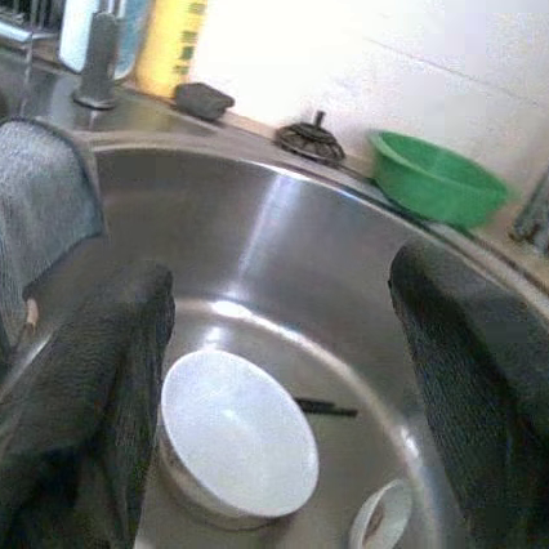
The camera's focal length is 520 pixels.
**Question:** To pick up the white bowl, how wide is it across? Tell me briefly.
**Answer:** From the image, the width of the white bowl is estimated at 137 mm.

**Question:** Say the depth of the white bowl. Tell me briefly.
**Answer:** The camera is separated from the white bowl by 399 mm.

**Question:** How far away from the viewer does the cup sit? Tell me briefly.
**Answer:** Measured from the camera, the cup is 379 mm away.

